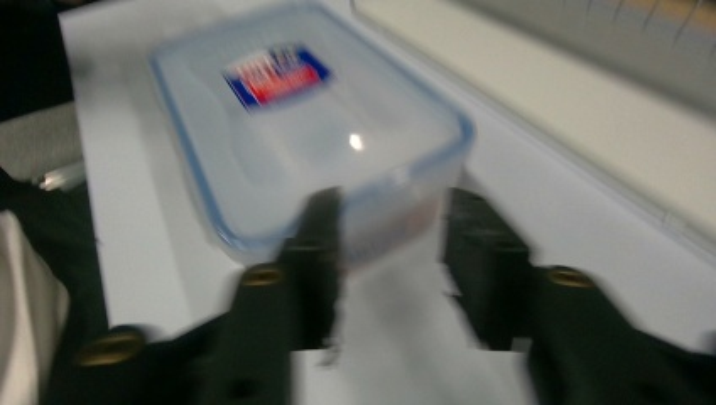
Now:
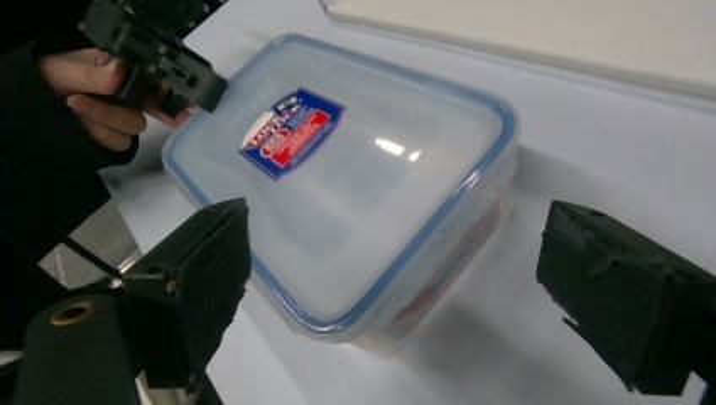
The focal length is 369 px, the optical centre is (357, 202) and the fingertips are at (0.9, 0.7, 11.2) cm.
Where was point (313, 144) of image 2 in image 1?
[294, 95]
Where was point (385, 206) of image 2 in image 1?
[330, 168]
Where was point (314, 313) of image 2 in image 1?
[234, 229]
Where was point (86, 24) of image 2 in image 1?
out of view
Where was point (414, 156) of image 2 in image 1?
[370, 139]
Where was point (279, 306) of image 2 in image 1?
[202, 211]
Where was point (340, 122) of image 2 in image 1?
[323, 89]
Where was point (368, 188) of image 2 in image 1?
[322, 149]
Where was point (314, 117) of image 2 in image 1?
[305, 72]
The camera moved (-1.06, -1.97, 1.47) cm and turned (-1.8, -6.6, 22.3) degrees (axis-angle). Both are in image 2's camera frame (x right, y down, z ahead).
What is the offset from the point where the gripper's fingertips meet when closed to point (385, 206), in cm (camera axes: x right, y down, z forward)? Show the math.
Match in image 1: (330, 168)
Lens distortion: small
Corrected for the turn = (330, 168) rotated by (1.8, 6.6, -22.3) degrees = (358, 161)
Shift in y = 161 - 206 = -45 px
Pixels from centre = 161 - 202 = -41 px
Depth = (focal length * move down - pixels from centre * move ahead) / shift = (369 * (-1.97) - (-41) * 1.47) / (-45) = (-726.93 - (-60.27)) / (-45) = -666.66 / (-45) = 14.8 cm
Right of the camera = (x - centre x) * depth / focal length = (385 - 357) * 14.8 / 369 = 1.1 cm
Down from the camera = (y - centre y) * depth / focal length = (206 - 202) * 14.8 / 369 = 0.2 cm
From the fingertips = (right, down, depth) - fingertips = (1.1, 0.2, 14.8) - (0.9, 0.7, 11.2) = (0.2, -0.5, 3.6) cm
Between the fingers? no
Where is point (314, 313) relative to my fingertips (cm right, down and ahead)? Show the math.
Match in image 1: (234, 229)
Lens distortion: small
Corrected for the turn = (234, 229) rotated by (1.8, 6.6, -22.3) degrees = (295, 252)
Shift in y = 252 - 313 = -61 px
Pixels from centre = 252 - 202 = 50 px
Depth = (focal length * move down - pixels from centre * move ahead) / shift = (369 * (-1.97) - 50 * 1.47) / (-61) = (-726.93 - 73.5) / (-61) = -800.43 / (-61) = 13.1 cm
Right of the camera = (x - centre x) * depth / focal length = (314 - 357) * 13.1 / 369 = -1.5 cm
Down from the camera = (y - centre y) * depth / focal length = (313 - 202) * 13.1 / 369 = 3.9 cm
From the fingertips = (right, down, depth) - fingertips = (-1.5, 3.9, 13.1) - (0.9, 0.7, 11.2) = (-2.4, 3.2, 1.9) cm
Between the fingers? no
